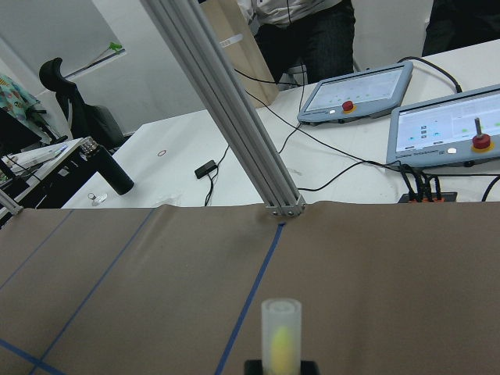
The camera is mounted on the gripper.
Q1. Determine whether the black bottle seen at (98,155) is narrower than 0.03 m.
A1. no

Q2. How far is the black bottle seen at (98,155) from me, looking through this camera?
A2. 1.22 m

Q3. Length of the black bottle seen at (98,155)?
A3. 0.23 m

